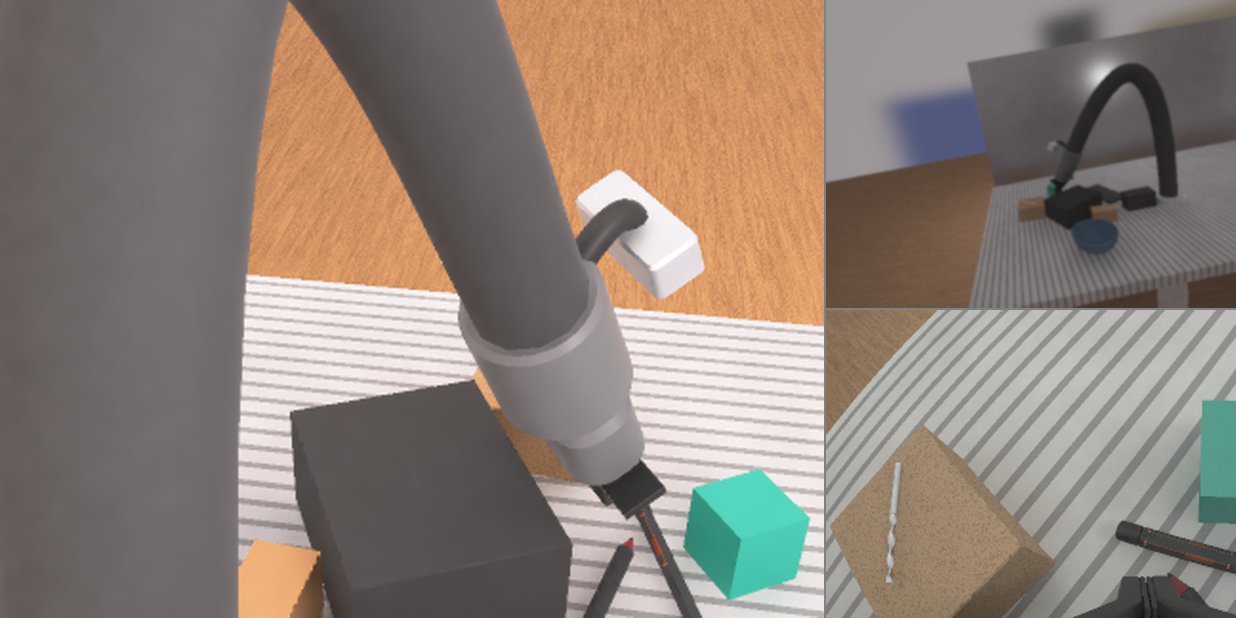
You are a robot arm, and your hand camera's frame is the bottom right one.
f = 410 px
What is the distance between the camera and the pencil near 1232,561?
16.0 cm.
Work out how far the spot at 894,578 is from the camera's viewpoint.
17.5 cm.
how far is the spot at 1124,372 from the box near 935,549 in real life
14.1 cm.
the camera and the box near 935,549 less than 36 cm apart? (Y/N)
Y.
Now find how far the spot at 894,578 is from the pencil near 1232,561.
15.0 cm.
Give me the direct distance from the spot at 905,550 to the spot at 1230,489.
14.0 cm.
Quick one: depth of the spot at 1127,440?
21.0 cm.
depth of the spot at 905,550
17.9 cm.
